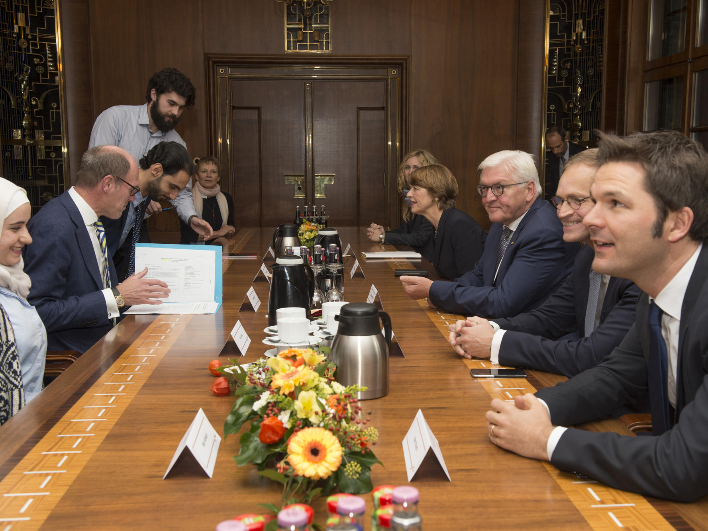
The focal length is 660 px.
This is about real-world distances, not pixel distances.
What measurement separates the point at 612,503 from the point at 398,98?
689 centimetres

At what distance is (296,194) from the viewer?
7736mm

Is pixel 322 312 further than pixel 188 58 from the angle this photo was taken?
No

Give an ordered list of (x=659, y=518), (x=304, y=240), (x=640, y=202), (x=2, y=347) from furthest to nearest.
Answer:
(x=304, y=240) > (x=2, y=347) > (x=640, y=202) > (x=659, y=518)

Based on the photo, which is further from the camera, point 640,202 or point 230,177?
point 230,177

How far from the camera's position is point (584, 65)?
7.05 meters

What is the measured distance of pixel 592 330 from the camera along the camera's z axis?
2205 mm

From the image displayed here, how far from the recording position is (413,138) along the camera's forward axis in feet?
24.6

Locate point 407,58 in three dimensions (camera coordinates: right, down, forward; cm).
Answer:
(61, -233, 740)

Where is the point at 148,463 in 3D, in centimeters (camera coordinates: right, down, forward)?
(-39, 37, 125)

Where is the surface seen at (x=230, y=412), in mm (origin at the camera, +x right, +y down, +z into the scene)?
(-247, 293, 1314)

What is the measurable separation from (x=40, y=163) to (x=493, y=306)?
228 inches

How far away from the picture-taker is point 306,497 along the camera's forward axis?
1040 millimetres

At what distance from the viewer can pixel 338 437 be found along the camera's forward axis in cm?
105

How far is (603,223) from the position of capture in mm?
1398

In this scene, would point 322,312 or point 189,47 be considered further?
point 189,47

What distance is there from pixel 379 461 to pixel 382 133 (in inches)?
270

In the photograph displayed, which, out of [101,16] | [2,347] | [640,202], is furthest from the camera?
[101,16]

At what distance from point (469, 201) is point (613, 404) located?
20.8 ft

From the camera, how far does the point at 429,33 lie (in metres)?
7.36

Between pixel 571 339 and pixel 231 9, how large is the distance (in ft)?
20.1

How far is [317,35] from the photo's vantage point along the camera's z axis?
7.26m

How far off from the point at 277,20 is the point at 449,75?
2.01 meters
